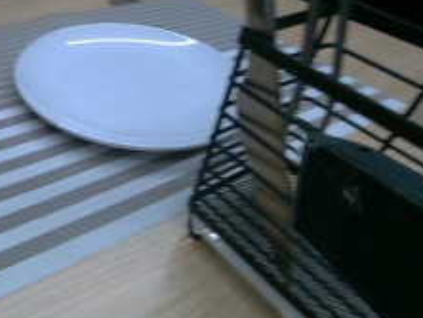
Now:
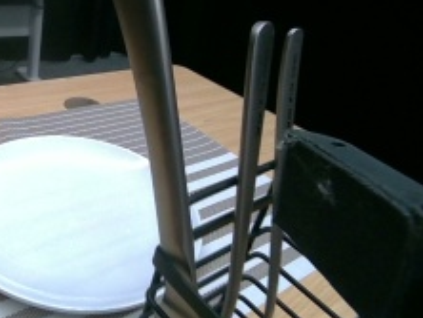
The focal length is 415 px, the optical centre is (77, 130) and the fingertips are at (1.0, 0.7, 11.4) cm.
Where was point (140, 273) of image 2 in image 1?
[202, 122]
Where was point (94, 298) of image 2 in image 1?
[166, 139]
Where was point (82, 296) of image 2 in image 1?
[153, 139]
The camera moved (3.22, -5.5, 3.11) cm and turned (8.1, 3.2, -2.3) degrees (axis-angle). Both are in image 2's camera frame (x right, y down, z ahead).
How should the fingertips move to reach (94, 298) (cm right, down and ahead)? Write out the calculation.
Same point in image 1: (166, 139)
Lens distortion: small
Without the rotation = (166, 139) rotated by (-8.1, -3.2, 2.3) degrees = (141, 201)
Disparity in y = 201 - 298 = -97 px
Pixels from centre = 201 - 130 = 71 px
Depth = (focal length · move down - pixels from centre · move ahead) / disparity = (415 · (-5.5) - 71 · 3.11) / (-97) = (-2282.5 - 220.81) / (-97) = -2503.31 / (-97) = 25.8 cm
Right of the camera = (x - centre x) · depth / focal length = (94 - 77) · 25.8 / 415 = 1.1 cm
Down from the camera = (y - centre y) · depth / focal length = (298 - 130) · 25.8 / 415 = 10.4 cm
From the fingertips = (right, down, depth) - fingertips = (1.1, 10.4, 25.8) - (1.0, 0.7, 11.4) = (0.1, 9.7, 14.4) cm
Between the fingers? no
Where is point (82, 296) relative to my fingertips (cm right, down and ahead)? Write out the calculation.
Same point in image 1: (153, 139)
Lens distortion: small
Without the rotation = (153, 139) rotated by (-8.1, -3.2, 2.3) degrees = (128, 201)
Disparity in y = 201 - 296 = -95 px
Pixels from centre = 201 - 130 = 71 px
Depth = (focal length · move down - pixels from centre · move ahead) / disparity = (415 · (-5.5) - 71 · 3.11) / (-95) = (-2282.5 - 220.81) / (-95) = -2503.31 / (-95) = 26.4 cm
Right of the camera = (x - centre x) · depth / focal length = (82 - 77) · 26.4 / 415 = 0.3 cm
Down from the camera = (y - centre y) · depth / focal length = (296 - 130) · 26.4 / 415 = 10.6 cm
From the fingertips = (right, down, depth) - fingertips = (0.3, 10.6, 26.4) - (1.0, 0.7, 11.4) = (-0.7, 9.9, 15.0) cm
Between the fingers? no
